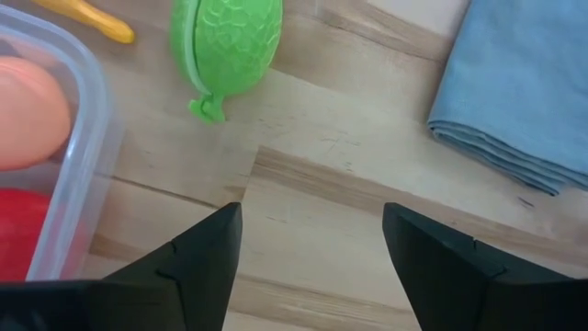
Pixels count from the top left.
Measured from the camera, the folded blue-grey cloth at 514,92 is 18 centimeters away.
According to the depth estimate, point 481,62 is 18 centimeters from the camera.
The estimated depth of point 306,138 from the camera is 18 centimeters.
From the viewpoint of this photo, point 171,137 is 17 centimeters away.
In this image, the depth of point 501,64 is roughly 18 centimeters.
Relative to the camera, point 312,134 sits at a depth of 18 centimeters.
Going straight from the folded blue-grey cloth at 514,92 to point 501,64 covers 2 centimeters.
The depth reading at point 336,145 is 18 centimeters.
